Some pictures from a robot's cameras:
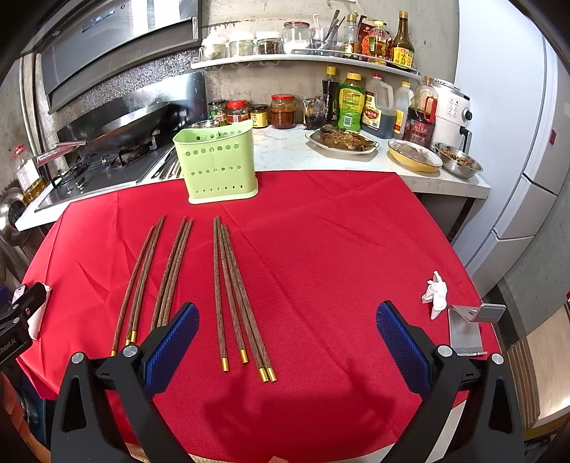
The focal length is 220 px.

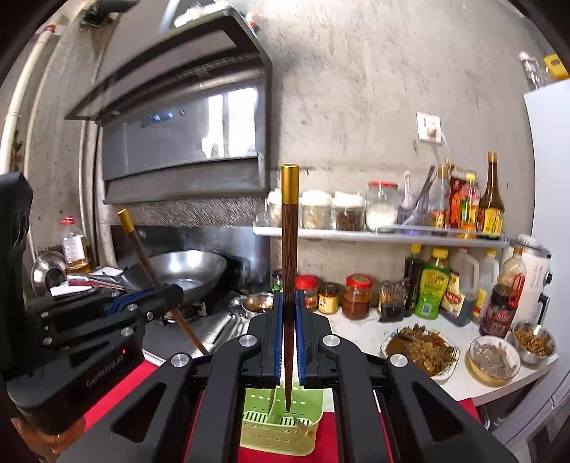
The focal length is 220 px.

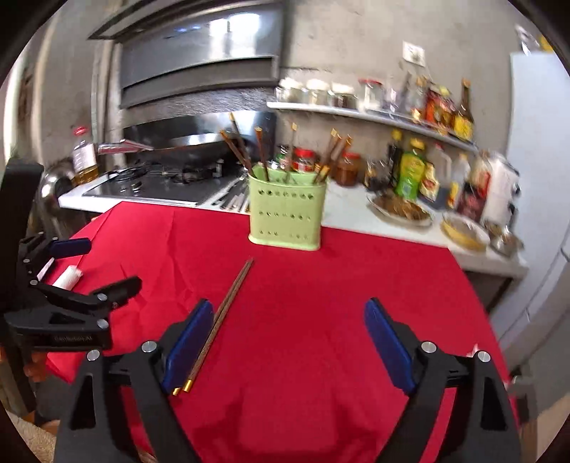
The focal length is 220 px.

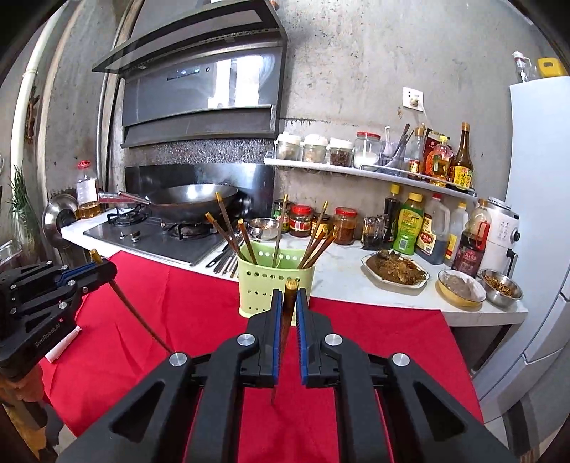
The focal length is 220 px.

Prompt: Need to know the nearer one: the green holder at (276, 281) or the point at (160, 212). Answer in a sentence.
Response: In the comparison between the green holder at (276, 281) and the point at (160, 212), the closer to the camera is the green holder at (276, 281).

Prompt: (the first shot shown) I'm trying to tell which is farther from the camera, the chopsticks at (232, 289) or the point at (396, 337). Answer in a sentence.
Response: For the chopsticks at (232, 289) versus the point at (396, 337), the deeper object is the chopsticks at (232, 289).

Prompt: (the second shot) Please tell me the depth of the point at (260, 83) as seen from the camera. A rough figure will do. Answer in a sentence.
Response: From where the picture was taken, the point at (260, 83) is about 541 millimetres away.

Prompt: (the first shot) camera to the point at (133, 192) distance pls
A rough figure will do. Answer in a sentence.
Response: The point at (133, 192) has a depth from the camera of 445 millimetres.

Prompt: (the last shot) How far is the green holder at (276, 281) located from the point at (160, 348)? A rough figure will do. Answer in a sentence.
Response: Taking depth into account, the green holder at (276, 281) and the point at (160, 348) are 252 millimetres apart.

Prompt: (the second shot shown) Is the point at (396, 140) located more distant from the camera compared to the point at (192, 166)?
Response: No

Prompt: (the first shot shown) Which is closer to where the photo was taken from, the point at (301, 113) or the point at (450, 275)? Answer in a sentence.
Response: Depth-wise, of the point at (301, 113) and the point at (450, 275), the nearer is the point at (450, 275).

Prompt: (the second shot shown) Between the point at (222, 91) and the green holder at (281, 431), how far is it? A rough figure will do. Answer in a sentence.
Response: Going straight from the green holder at (281, 431) to the point at (222, 91) covers 848 millimetres.

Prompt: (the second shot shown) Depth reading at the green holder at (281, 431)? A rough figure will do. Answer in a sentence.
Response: The distance from the camera to the green holder at (281, 431) comes out to 209 millimetres.

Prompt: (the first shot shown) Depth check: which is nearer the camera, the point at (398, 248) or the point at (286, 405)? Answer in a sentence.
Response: Of the point at (286, 405) and the point at (398, 248), the one nearer the lens is the point at (286, 405).

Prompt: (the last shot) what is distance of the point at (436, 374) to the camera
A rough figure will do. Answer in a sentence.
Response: The point at (436, 374) appears at a camera distance of 280 millimetres.

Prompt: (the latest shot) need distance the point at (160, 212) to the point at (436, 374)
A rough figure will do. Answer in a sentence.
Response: The distance of the point at (160, 212) from the point at (436, 374) is about 841 millimetres.

